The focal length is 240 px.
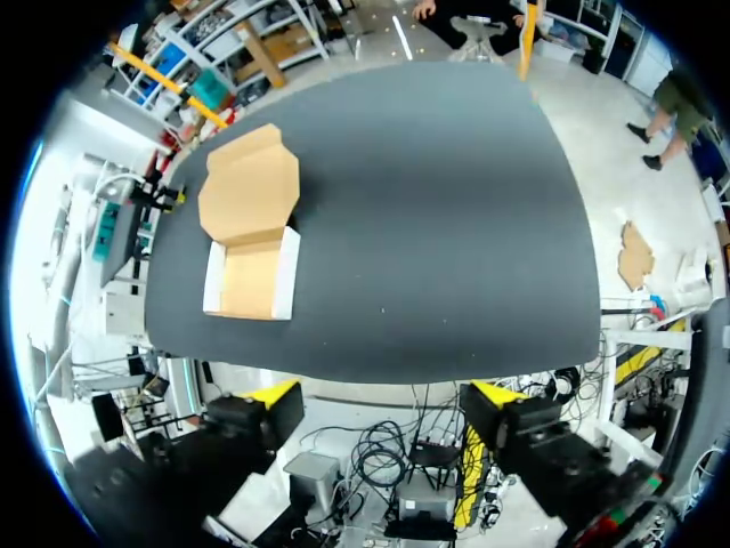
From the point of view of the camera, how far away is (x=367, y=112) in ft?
1.274

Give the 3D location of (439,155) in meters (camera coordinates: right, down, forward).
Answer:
(0.096, -0.228, 0.343)

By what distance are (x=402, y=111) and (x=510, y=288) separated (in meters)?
0.384

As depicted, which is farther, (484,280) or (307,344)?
(307,344)

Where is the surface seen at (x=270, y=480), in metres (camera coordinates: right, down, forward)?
(-0.786, 1.325, 1.169)

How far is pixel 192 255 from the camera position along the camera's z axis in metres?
0.464

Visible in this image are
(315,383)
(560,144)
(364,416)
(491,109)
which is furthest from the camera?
(315,383)

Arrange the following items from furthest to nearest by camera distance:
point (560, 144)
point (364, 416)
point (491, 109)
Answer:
point (364, 416)
point (491, 109)
point (560, 144)

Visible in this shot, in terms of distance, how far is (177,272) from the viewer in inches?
18.85

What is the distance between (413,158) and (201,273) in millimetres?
519

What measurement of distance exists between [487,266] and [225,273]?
0.485m

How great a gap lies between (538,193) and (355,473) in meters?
1.254

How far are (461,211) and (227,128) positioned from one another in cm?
77.3

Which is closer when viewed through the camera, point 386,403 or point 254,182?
point 254,182

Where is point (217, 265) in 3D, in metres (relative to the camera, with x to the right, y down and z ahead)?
(-0.339, -0.057, 0.405)

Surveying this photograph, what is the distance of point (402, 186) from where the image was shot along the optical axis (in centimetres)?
35.1

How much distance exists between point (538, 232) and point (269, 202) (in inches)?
16.51

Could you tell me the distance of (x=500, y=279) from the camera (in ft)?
0.995

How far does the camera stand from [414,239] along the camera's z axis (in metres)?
0.337

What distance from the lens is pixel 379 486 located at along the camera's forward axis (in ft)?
2.874

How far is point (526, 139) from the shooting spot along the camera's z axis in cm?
31.0

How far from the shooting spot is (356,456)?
3.093 ft

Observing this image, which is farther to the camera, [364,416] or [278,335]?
[364,416]
